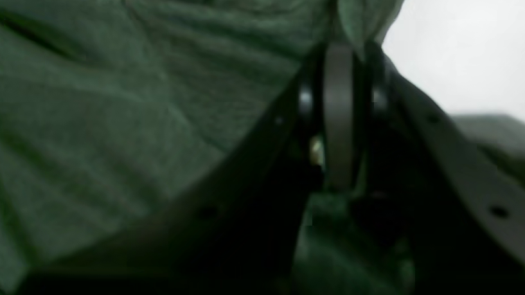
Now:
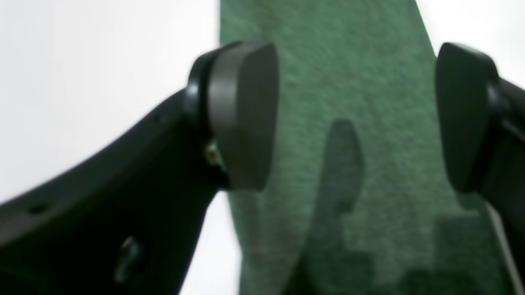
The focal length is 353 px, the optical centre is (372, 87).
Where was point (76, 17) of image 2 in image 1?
out of view
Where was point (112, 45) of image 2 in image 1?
out of view
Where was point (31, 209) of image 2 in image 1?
on the gripper
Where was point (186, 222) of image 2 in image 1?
on the gripper
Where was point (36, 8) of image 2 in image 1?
out of view
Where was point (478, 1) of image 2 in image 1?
out of view
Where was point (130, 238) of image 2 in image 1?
on the gripper
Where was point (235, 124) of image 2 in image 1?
on the gripper
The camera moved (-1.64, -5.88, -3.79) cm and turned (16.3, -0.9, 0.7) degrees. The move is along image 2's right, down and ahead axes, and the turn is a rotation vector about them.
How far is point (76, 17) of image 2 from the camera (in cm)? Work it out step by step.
In image 1: out of view, so can't triangulate
Depth by eye ≈ 29.6 cm
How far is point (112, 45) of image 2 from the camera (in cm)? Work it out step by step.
In image 1: out of view, so can't triangulate
Depth by eye ≈ 27.6 cm
